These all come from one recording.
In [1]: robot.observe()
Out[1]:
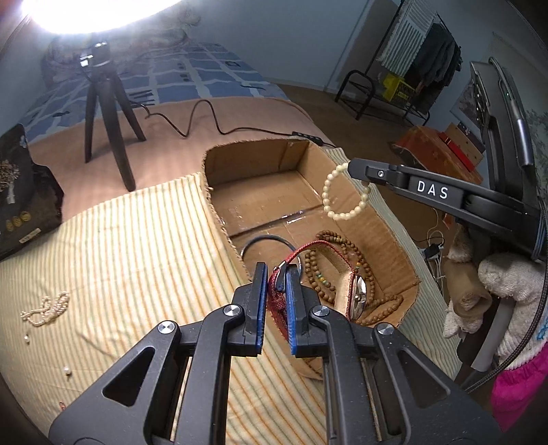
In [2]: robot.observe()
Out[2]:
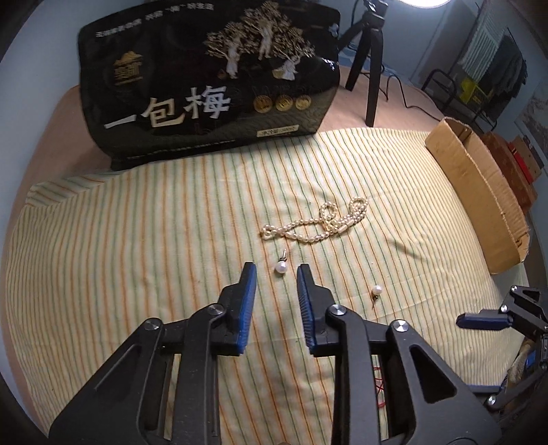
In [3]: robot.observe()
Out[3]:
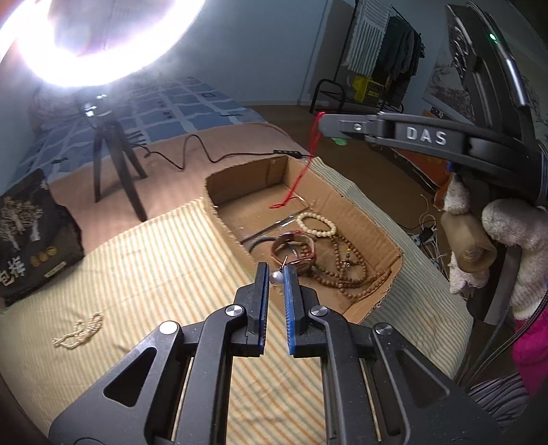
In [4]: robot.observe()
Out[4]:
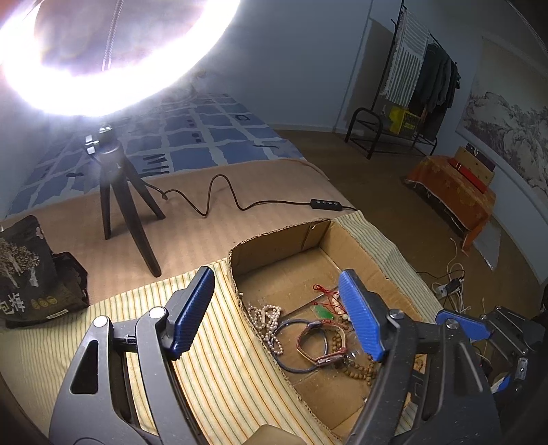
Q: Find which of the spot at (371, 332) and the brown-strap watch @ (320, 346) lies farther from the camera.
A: The brown-strap watch @ (320, 346)
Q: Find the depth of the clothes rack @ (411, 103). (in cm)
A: 164.9 cm
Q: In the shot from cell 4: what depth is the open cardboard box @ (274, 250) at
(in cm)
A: 28.3 cm
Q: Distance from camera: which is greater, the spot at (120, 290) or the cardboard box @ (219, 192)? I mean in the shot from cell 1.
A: The cardboard box @ (219, 192)
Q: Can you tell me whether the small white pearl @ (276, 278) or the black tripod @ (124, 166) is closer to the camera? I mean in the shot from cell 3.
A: The small white pearl
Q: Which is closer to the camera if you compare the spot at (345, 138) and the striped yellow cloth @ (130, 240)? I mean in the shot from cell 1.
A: The striped yellow cloth @ (130, 240)
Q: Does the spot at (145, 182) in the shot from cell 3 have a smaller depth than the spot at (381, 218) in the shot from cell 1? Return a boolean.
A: False
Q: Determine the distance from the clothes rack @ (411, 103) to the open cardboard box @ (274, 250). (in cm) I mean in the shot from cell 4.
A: 235.0 cm
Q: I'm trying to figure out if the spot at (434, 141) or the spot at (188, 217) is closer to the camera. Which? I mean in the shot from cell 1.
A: The spot at (188, 217)
